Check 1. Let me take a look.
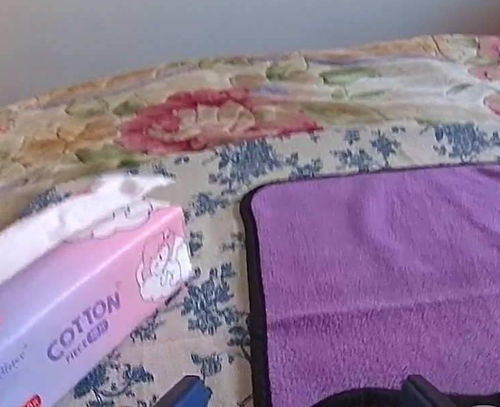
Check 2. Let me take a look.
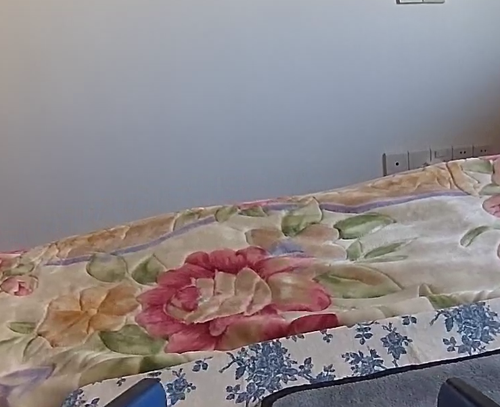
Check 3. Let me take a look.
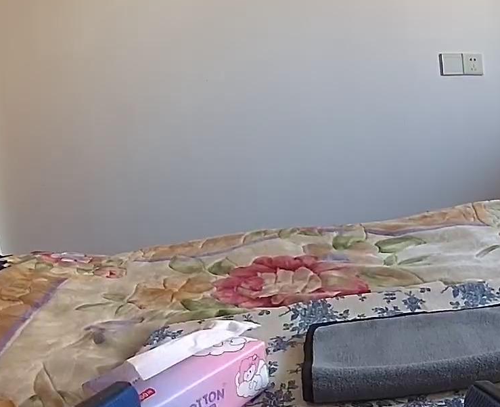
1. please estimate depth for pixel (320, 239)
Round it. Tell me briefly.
Roughly 102 centimetres from the viewpoint.
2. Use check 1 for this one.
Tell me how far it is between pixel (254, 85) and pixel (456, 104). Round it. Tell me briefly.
It comes to 31 centimetres.
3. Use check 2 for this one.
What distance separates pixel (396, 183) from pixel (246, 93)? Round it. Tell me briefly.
They're about 79 centimetres apart.
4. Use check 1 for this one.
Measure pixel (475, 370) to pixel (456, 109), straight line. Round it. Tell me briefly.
roughly 49 centimetres
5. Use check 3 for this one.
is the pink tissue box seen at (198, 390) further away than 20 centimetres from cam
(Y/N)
Y
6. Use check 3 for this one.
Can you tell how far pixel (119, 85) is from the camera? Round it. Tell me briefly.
The camera is 179 centimetres from pixel (119, 85).
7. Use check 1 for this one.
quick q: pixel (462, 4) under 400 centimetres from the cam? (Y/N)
Y
